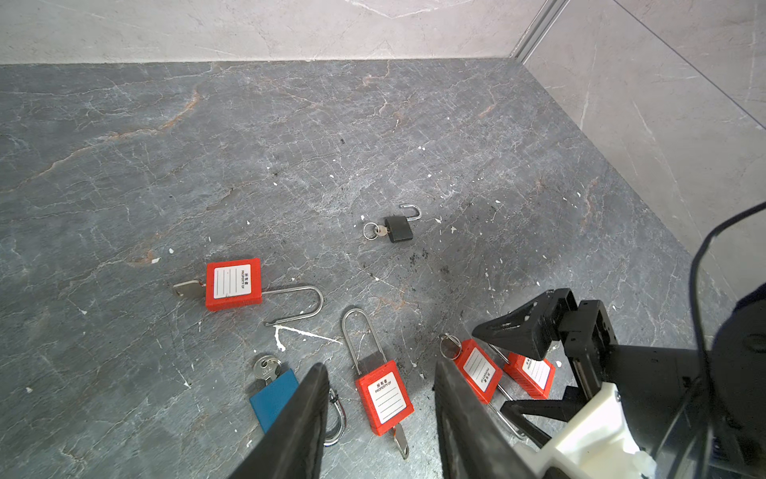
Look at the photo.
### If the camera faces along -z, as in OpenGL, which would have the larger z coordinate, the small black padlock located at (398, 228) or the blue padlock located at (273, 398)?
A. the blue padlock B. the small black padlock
A. the blue padlock

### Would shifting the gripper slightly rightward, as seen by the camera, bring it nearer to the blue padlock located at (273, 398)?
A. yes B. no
B. no

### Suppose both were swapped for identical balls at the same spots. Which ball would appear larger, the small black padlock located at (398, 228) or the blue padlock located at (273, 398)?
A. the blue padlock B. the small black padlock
A. the blue padlock

